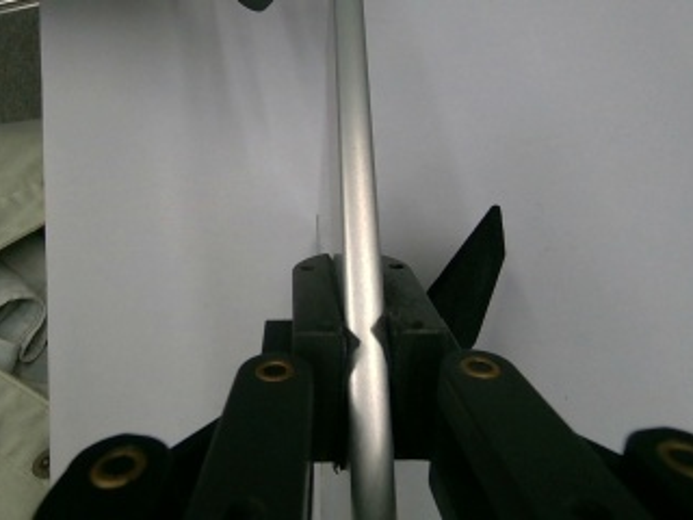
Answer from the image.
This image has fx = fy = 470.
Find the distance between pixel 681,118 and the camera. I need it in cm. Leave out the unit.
26.6

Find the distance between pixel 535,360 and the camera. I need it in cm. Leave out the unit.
23.5

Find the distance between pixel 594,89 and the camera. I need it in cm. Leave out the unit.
27.2

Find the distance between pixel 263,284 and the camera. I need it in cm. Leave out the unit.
24.6

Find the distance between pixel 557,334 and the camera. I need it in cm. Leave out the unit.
23.8

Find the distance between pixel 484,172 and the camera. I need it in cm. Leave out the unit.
26.1

